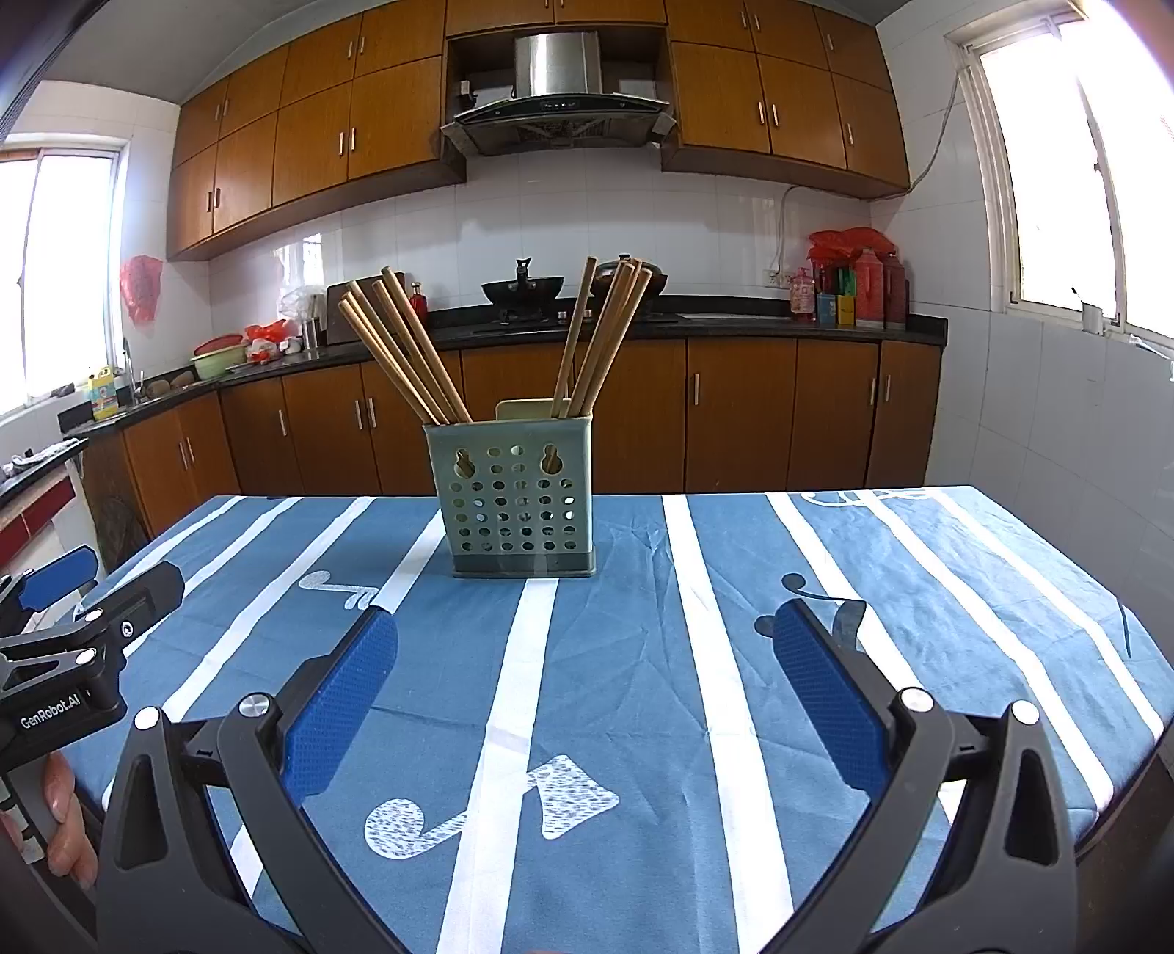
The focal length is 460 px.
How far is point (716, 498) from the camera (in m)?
0.533
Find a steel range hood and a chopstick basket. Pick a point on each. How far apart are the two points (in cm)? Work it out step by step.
Steel range hood: at (560, 107), depth ~ 123.7 cm
Chopstick basket: at (511, 478), depth ~ 35.9 cm
Gap across the image ~ 133.9 cm
Depth gap = 123.7 - 35.9 = 87.8 cm
Distance = sqrt(gap across the image**2 + depth gap**2) = sqrt(133.9**2 + 87.8**2) = 160.1 cm
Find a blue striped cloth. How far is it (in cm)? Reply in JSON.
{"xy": [596, 763], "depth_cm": 21.7}
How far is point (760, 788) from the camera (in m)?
0.189
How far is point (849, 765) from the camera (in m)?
0.063
